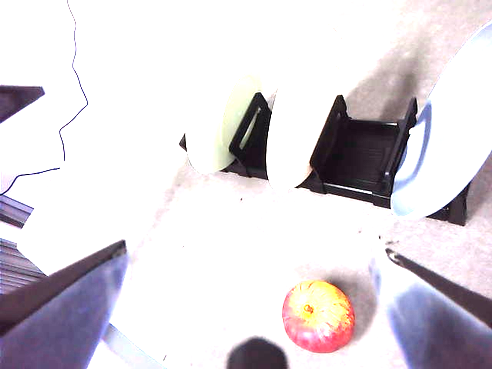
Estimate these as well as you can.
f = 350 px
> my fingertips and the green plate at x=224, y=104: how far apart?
0.339 m
